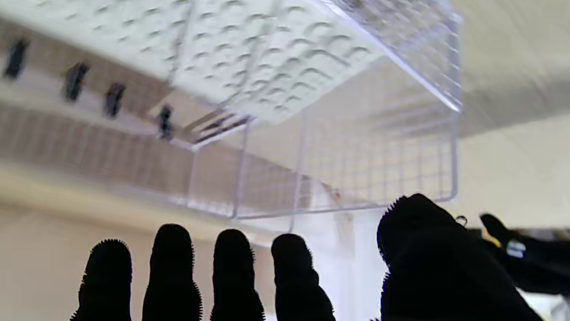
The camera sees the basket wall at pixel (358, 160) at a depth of 62.8 centimetres.
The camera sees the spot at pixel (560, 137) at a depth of 44.8 centimetres.
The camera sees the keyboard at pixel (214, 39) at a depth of 25.0 centimetres.
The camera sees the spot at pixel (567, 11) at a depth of 26.5 centimetres.
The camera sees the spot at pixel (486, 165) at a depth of 56.3 centimetres.
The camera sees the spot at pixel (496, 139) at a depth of 47.2 centimetres.
